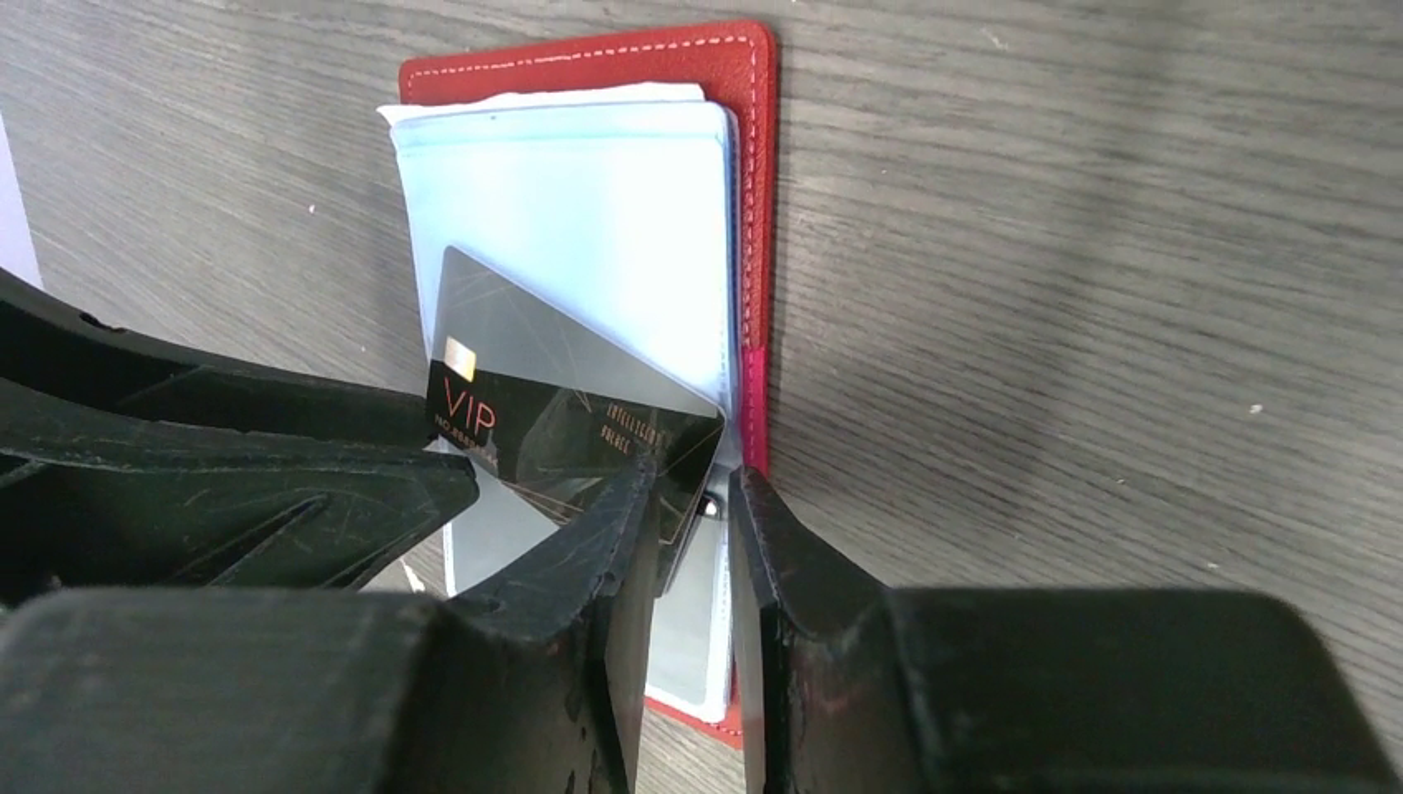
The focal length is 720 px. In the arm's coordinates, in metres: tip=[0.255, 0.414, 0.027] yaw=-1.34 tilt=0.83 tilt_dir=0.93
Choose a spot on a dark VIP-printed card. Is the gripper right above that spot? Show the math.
Dark VIP-printed card: at (553, 406)
Going straight down, the gripper lands at: (691, 480)
Gap right in the picture ≈ -0.039 m
Gap up in the picture ≈ 0.010 m
Picture right, in the arm's axes = (cos(yaw), sin(yaw)) = (cos(-1.34), sin(-1.34)) = (0.229, -0.973)
Picture up, in the arm's axes = (-sin(yaw), cos(yaw)) = (0.973, 0.229)
Move = gap right * picture right + gap up * picture up = -0.039 * (0.229, -0.973) + 0.010 * (0.973, 0.229) = (0.001, 0.040) m
Target = tip + move = (0.255, 0.414) + (0.001, 0.040) = (0.256, 0.454) m
Length of the move = sqrt(0.001^2 + 0.040^2) = 0.040 m
Lined up (within 0.02 m)? 0.040 >= 0.02, so no
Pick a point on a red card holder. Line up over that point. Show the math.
Red card holder: at (718, 57)
Going straight down, the gripper lands at: (691, 480)
Gap right in the picture ≈ 0.003 m
Gap up in the picture ≈ 0.082 m
Picture right, in the arm's axes = (cos(yaw), sin(yaw)) = (cos(-1.34), sin(-1.34)) = (0.229, -0.973)
Picture up, in the arm's axes = (-sin(yaw), cos(yaw)) = (0.973, 0.229)
Move = gap right * picture right + gap up * picture up = 0.003 * (0.229, -0.973) + 0.082 * (0.973, 0.229) = (0.080, 0.016) m
Target = tip + move = (0.255, 0.414) + (0.080, 0.016) = (0.335, 0.430) m
Length of the move = sqrt(0.080^2 + 0.016^2) = 0.082 m
Already lined up (within 0.02 m)? 0.082 >= 0.02, so no
